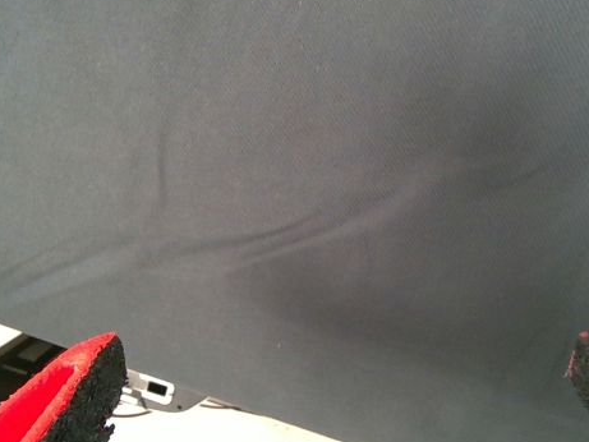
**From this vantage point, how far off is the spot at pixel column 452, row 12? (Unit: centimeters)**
14 centimeters

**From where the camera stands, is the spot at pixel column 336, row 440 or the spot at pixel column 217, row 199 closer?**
the spot at pixel column 217, row 199

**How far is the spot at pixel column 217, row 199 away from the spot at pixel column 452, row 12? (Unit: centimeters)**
9 centimeters

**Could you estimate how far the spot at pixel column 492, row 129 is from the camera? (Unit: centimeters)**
15 centimeters

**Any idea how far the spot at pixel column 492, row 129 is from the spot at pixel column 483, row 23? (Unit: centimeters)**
3 centimeters

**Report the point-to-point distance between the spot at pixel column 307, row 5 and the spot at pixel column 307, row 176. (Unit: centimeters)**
5 centimeters

